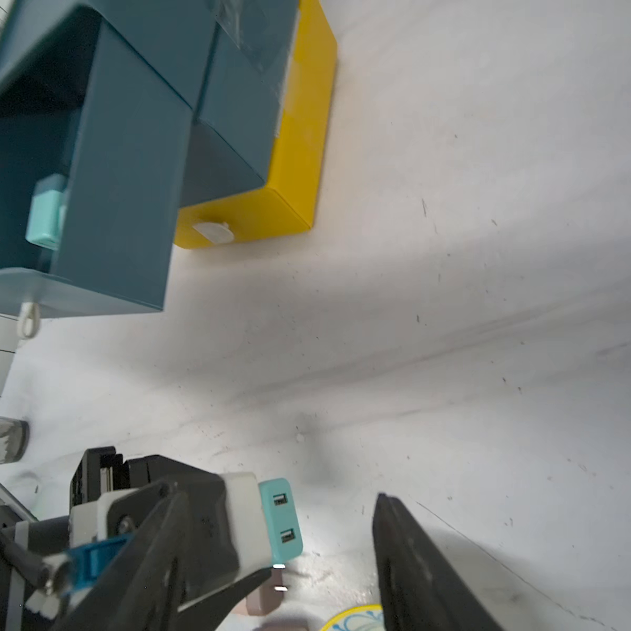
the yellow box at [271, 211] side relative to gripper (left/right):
Left.
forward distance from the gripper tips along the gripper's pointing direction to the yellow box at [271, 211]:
25.7 centimetres.
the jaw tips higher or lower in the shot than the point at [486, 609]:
Higher.
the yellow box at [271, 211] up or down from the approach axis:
Up.
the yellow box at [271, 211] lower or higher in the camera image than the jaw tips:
Higher.
